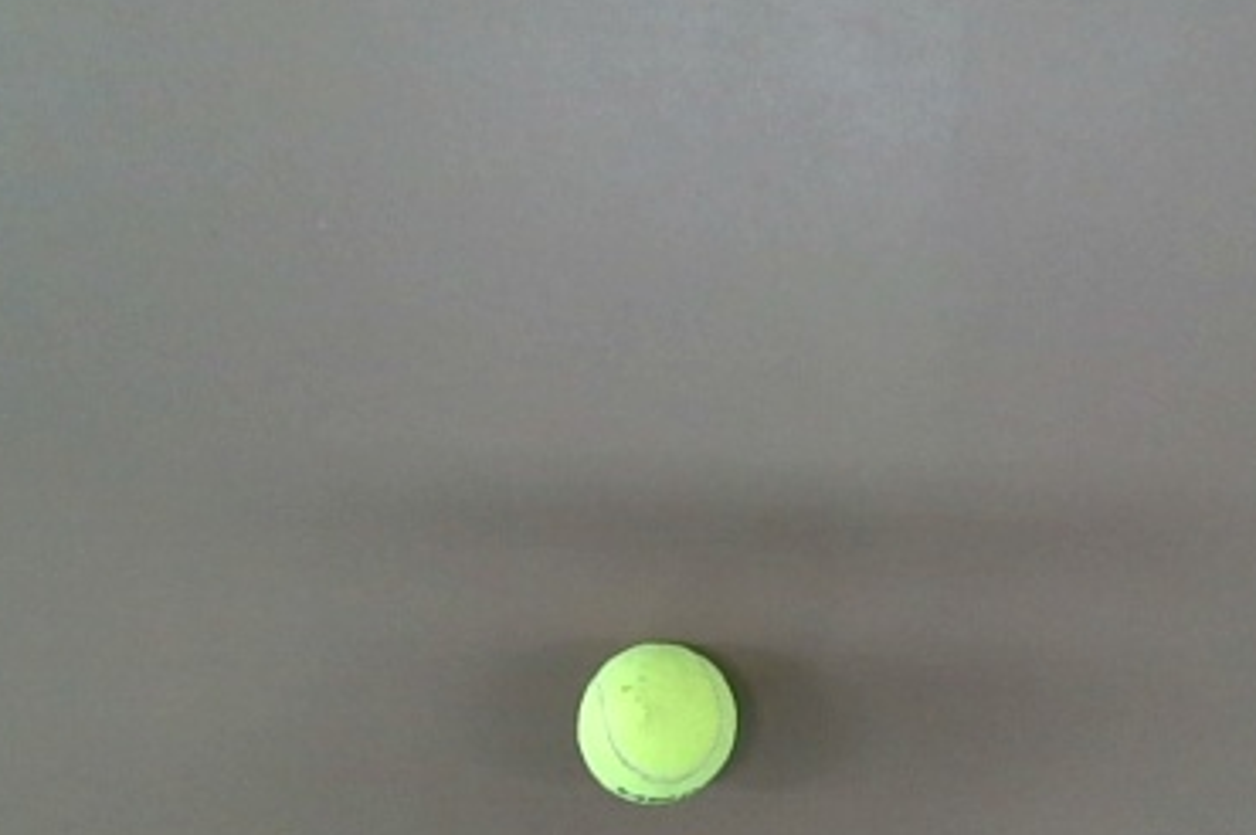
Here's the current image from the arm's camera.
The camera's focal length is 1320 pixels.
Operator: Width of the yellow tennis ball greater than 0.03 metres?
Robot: yes
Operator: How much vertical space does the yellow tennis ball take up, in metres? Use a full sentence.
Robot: The yellow tennis ball rises 0.056 metres from the table.
